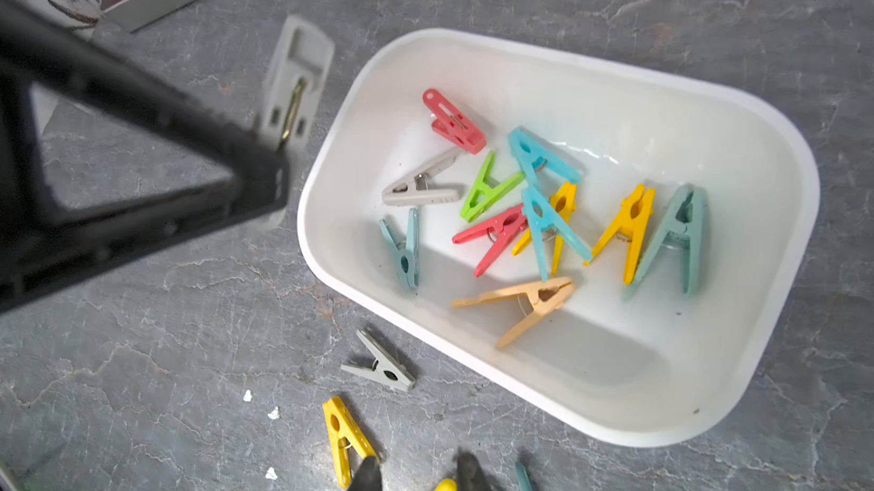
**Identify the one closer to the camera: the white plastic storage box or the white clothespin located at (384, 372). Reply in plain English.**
It's the white plastic storage box.

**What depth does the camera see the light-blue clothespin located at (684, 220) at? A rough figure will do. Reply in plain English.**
It's 21 centimetres away.

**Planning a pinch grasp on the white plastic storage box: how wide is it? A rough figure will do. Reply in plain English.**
Best guess: 16 centimetres.

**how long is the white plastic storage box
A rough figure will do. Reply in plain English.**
It's about 24 centimetres long.

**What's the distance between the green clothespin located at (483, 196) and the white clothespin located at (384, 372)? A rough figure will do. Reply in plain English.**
Roughly 14 centimetres.

